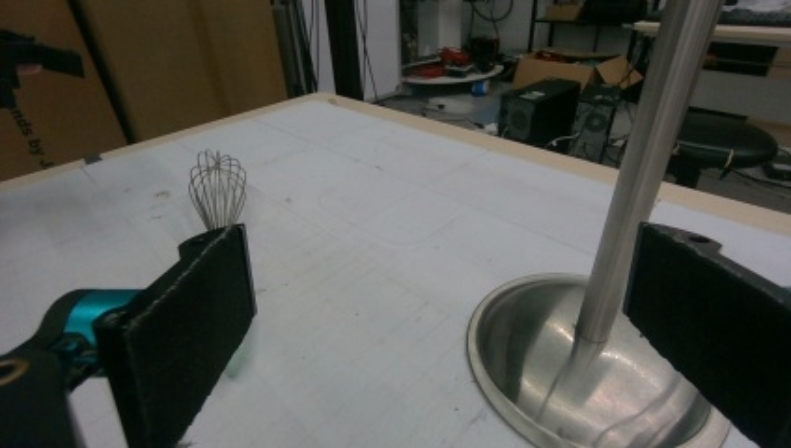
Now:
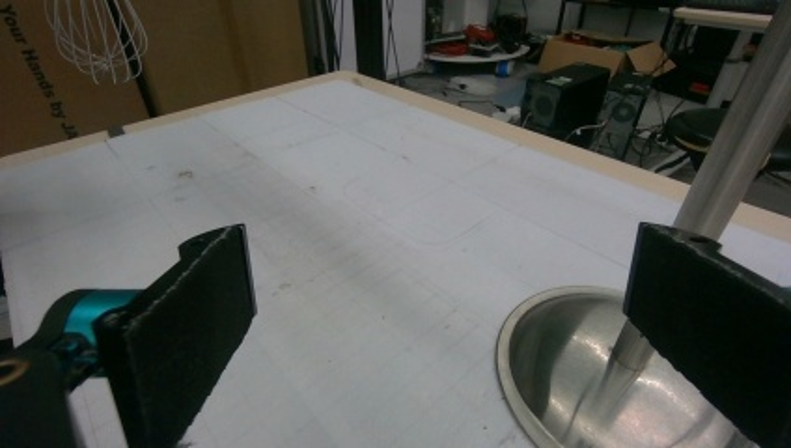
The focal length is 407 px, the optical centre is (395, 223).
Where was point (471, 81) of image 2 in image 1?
[449, 101]
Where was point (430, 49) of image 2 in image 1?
[407, 72]
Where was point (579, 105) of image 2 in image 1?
[553, 118]
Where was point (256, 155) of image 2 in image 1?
[232, 173]
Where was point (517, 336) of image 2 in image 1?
[488, 323]
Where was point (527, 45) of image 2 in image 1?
[501, 65]
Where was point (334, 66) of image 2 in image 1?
[313, 91]
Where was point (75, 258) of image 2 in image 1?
[49, 278]
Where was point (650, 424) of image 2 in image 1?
[614, 394]
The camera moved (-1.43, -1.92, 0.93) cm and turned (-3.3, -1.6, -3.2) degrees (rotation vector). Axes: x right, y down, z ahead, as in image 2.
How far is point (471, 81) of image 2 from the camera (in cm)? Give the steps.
In image 1: (449, 101)
Lens distortion: small
Corrected for the turn = (449, 101) rotated by (3.3, 1.6, 3.2) degrees = (469, 78)
Parallax in y = 78 − 81 = -3 px, too small to triangulate
Depth by eye ≈ 286.3 cm
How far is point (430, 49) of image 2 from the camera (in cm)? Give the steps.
In image 1: (407, 72)
Lens distortion: small
Corrected for the turn = (407, 72) rotated by (3.3, 1.6, 3.2) degrees = (428, 46)
Parallax in y = 46 − 49 = -3 px, too small to triangulate
Depth by eye ≈ 290.2 cm
